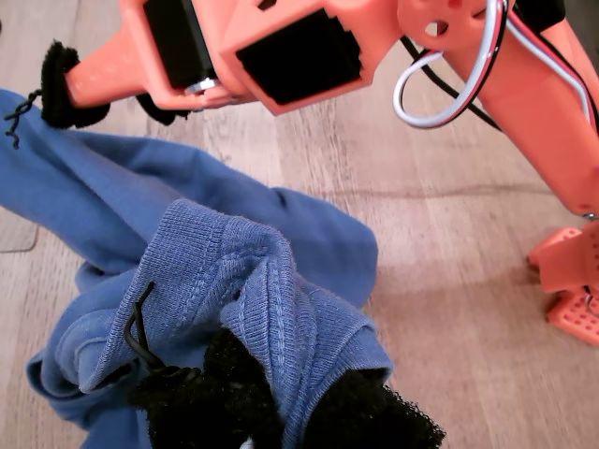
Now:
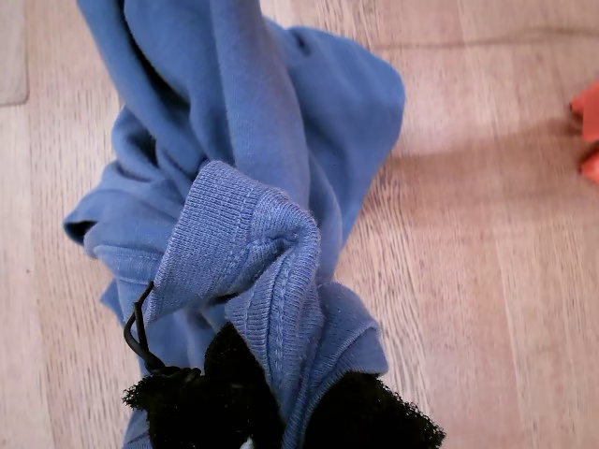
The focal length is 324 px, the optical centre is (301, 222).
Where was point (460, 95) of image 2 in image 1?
[429, 249]
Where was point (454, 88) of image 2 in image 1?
[422, 242]
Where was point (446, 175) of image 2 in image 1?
[424, 323]
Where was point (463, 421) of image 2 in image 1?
out of view
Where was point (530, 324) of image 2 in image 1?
out of view
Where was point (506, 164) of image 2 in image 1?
[478, 312]
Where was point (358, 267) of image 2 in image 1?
hidden
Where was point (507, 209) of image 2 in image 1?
[485, 358]
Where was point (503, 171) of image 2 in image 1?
[475, 320]
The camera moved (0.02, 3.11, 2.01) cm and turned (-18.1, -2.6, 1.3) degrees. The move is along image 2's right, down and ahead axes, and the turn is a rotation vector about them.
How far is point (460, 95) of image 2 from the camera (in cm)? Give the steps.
Same point in image 1: (429, 249)
Lens distortion: small
Without the rotation = (429, 249) rotated by (18.1, 2.6, -1.3) degrees = (449, 141)
Shift in y = 141 - 95 = 46 px
Pixels from centre = 141 - 222 = -81 px
Depth = (focal length × move down - pixels from centre × move ahead) / shift = (324 × 3.11 - (-81) × 2.01) / 46 = (1007.64 - (-162.81)) / 46 = 1170.45 / 46 = 25.4 cm
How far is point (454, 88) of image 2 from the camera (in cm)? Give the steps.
Same point in image 1: (422, 242)
Lens distortion: small
Without the rotation = (422, 242) rotated by (18.1, 2.6, -1.3) degrees = (443, 134)
Shift in y = 134 - 88 = 46 px
Pixels from centre = 134 - 222 = -88 px
Depth = (focal length × move down - pixels from centre × move ahead) / shift = (324 × 3.11 - (-88) × 2.01) / 46 = (1007.64 - (-176.88)) / 46 = 1184.52 / 46 = 25.8 cm
